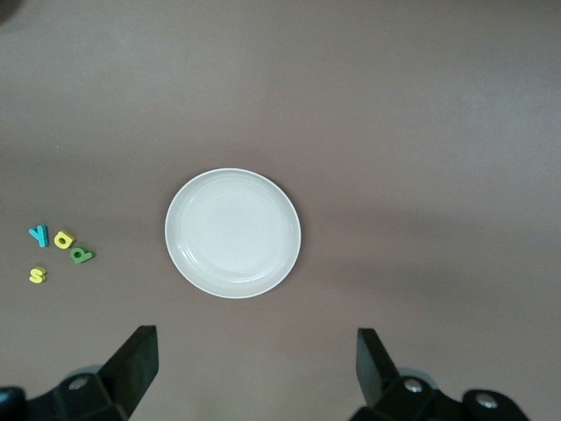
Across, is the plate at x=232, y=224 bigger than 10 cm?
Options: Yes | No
Yes

